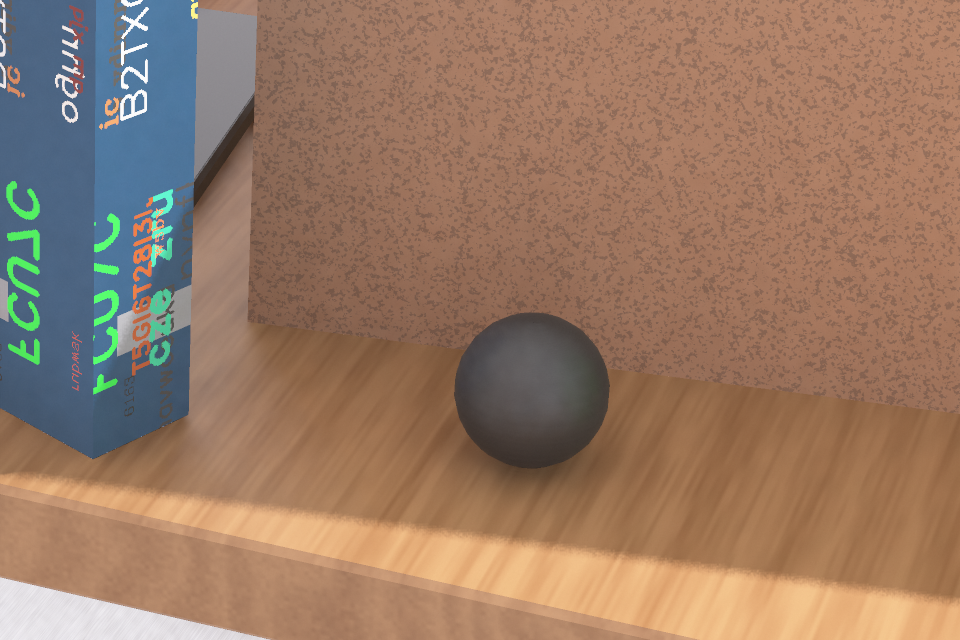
[request] Estimate the camera's range to pixel (x=203, y=84). No need to be exact. Reply in plain English.
[reply] The estimated depth of pixel (x=203, y=84) from the camera is 110 cm.
[request] Estimate the camera's range to the ball at pixel (x=532, y=390). No need to be exact. Reply in plain English.
[reply] The estimated depth of the ball at pixel (x=532, y=390) from the camera is 88 cm.
[request] Estimate the camera's range to pixel (x=752, y=110). No need to be exact. Reply in plain English.
[reply] The estimated depth of pixel (x=752, y=110) from the camera is 91 cm.
[request] Estimate the camera's range to pixel (x=212, y=305). No need to be exact. Reply in plain English.
[reply] The estimated depth of pixel (x=212, y=305) from the camera is 98 cm.
